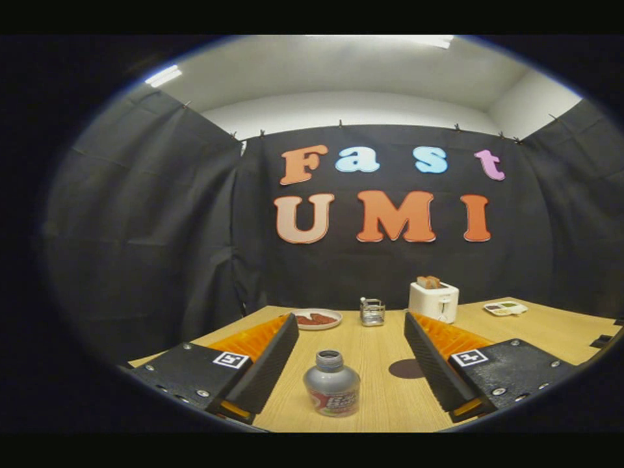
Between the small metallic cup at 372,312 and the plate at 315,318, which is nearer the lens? the small metallic cup
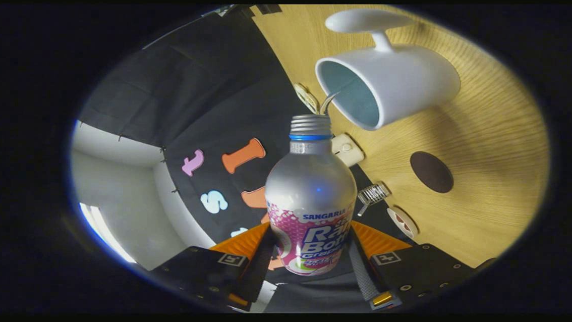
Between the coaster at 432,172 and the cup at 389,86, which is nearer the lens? the cup
